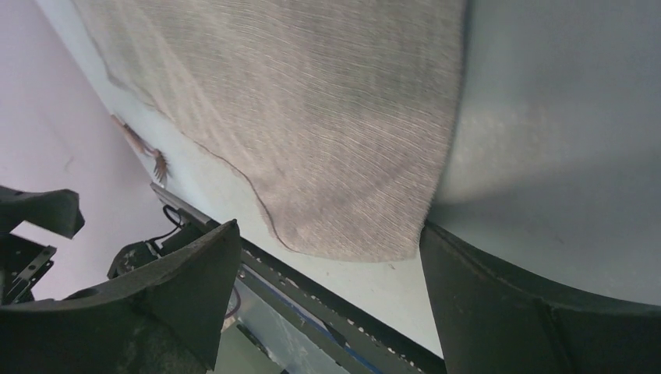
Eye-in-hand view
Moving straight along its axis, the tool tip reaches the level of the cloth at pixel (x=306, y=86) after 6 cm.
The horizontal offset in the image from the tool tip to the cloth is 1 cm to the left.
